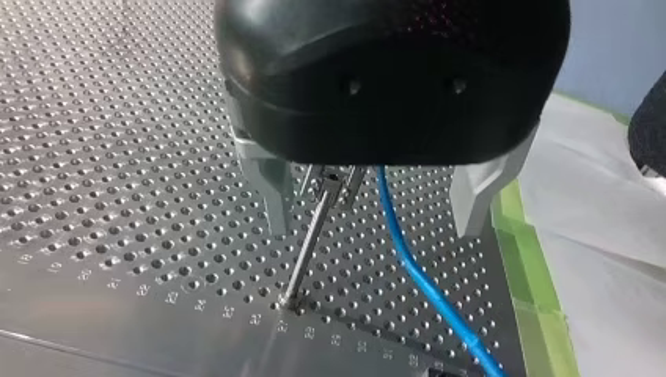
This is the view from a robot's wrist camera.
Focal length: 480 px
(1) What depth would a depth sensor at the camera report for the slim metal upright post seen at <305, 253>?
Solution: 32.4 centimeters.
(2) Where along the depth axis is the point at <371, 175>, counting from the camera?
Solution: 51.0 centimeters.
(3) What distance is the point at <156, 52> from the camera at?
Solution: 56.9 centimeters.
